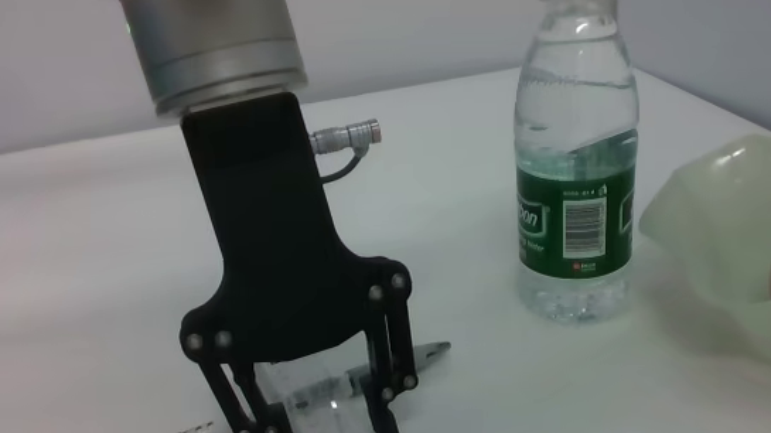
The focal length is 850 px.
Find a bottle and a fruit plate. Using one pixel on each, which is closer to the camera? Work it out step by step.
Bottle: pixel (576, 104), depth ≈ 39.1 cm
Fruit plate: pixel (727, 210), depth ≈ 47.2 cm
Compare the depths: 39.1 < 47.2
Closer to the camera: bottle
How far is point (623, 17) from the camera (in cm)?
82.6
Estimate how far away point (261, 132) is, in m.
0.273
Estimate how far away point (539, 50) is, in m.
0.393
